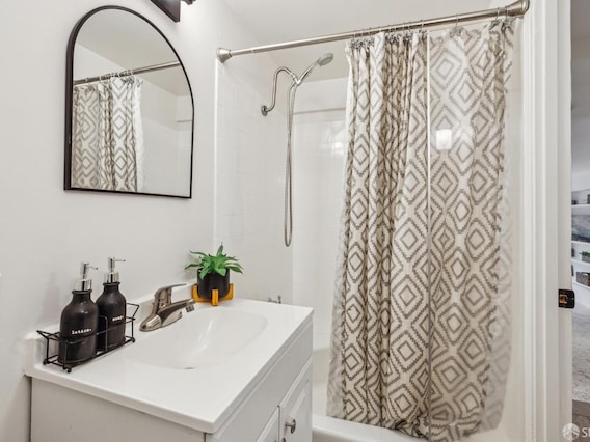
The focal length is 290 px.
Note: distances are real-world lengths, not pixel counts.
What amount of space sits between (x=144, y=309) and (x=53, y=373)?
329mm

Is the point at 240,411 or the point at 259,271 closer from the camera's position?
the point at 240,411

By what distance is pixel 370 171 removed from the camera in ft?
4.37

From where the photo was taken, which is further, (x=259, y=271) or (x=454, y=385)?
(x=259, y=271)

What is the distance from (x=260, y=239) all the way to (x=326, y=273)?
2.35 feet

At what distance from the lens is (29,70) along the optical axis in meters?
0.69

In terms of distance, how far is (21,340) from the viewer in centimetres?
68

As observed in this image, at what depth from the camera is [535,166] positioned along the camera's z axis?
109 cm

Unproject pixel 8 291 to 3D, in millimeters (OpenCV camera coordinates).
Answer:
(-633, 155, 657)

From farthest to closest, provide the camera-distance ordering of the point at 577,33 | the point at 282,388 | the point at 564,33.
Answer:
the point at 577,33 > the point at 564,33 > the point at 282,388

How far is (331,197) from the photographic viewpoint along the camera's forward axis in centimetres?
227

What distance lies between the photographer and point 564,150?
1.06 metres

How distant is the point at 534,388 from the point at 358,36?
164cm

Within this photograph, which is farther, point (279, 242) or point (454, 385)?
point (279, 242)

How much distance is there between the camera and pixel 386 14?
1541 millimetres

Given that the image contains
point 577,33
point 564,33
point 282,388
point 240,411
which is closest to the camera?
point 240,411

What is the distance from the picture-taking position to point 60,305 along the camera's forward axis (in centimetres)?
77

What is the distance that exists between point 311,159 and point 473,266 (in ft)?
4.75

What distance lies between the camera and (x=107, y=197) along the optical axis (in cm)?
88

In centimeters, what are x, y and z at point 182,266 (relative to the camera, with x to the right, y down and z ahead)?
(-46, 18, 119)

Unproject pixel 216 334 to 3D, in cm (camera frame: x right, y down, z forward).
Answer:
(-28, 41, 106)

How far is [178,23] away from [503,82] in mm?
1346

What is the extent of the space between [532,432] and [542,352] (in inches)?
12.3
